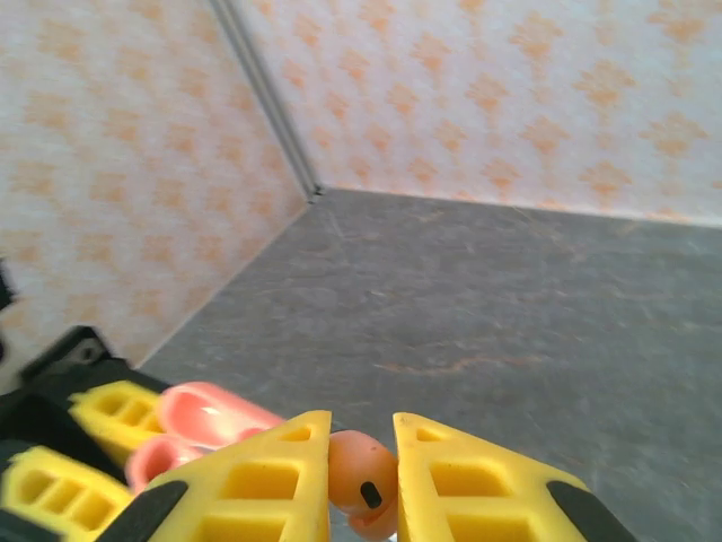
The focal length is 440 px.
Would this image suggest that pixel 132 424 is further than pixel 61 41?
No

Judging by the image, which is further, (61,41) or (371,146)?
(371,146)

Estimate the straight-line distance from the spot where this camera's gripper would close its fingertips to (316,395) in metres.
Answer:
0.435

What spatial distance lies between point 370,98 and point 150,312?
0.516 m

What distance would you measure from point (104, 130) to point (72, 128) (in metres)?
0.041

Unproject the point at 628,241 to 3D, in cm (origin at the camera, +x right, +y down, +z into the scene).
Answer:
(31.4, -3.1, 52.1)

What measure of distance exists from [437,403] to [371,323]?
0.495 ft

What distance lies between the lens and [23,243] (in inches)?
23.81

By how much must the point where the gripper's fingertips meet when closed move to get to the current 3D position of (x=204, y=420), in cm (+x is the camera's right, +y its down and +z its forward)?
(-5.7, 1.9, 6.1)

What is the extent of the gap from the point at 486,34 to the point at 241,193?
1.702 feet

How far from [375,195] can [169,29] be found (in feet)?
1.404

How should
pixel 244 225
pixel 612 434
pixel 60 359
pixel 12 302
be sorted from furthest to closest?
pixel 244 225 > pixel 612 434 > pixel 60 359 > pixel 12 302

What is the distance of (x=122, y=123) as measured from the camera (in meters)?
0.671

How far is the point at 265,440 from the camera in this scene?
0.250ft

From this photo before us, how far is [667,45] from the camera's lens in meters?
0.435

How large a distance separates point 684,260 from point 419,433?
51.8cm

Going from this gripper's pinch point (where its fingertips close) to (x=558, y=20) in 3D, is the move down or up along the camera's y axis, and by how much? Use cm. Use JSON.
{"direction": "up", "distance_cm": 30.4}

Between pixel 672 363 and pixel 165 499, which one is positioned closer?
pixel 165 499

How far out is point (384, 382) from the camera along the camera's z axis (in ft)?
1.608

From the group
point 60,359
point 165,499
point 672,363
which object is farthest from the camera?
point 672,363

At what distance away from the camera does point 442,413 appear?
17.21 inches

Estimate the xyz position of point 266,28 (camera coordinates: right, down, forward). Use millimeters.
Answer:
(-168, -407, 747)

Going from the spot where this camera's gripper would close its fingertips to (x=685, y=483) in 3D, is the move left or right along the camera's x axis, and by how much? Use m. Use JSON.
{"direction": "right", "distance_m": 0.238}

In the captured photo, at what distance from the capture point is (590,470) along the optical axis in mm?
354

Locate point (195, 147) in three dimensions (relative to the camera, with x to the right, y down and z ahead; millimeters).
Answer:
(-296, -209, 764)

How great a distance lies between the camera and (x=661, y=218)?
53.1cm

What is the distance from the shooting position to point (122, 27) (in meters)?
0.648
